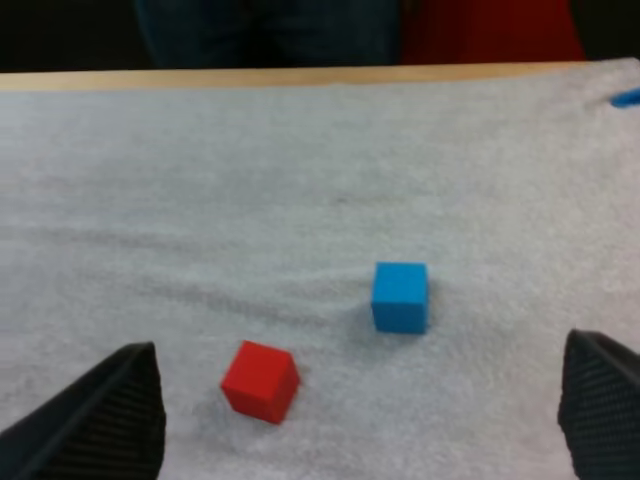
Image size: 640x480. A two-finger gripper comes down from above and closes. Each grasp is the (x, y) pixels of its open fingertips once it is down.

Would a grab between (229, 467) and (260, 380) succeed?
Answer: No

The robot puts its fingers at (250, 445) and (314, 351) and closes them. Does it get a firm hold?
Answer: Yes

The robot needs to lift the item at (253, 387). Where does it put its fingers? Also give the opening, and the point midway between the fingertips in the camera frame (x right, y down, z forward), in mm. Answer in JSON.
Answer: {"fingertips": [[241, 433], [277, 346]], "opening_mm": 74, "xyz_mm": [-50, 103, 454]}

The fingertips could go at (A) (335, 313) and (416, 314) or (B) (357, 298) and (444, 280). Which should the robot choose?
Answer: B

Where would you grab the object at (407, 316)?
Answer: [[363, 304], [442, 308]]

